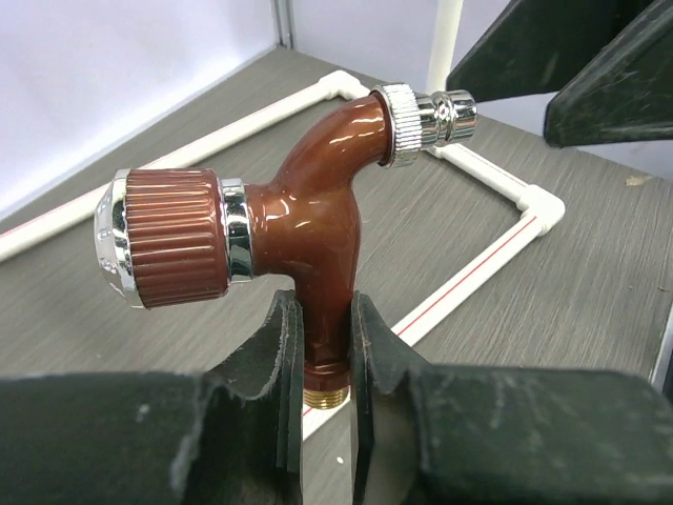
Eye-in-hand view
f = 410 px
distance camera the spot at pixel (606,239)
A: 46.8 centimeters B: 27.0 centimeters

A

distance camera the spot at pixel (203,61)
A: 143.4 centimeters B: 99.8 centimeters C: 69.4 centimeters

C

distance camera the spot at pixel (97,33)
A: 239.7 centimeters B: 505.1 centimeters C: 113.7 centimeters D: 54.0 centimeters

D

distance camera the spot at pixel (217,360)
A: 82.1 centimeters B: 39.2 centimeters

B

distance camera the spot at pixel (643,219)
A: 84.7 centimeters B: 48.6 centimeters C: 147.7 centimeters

B

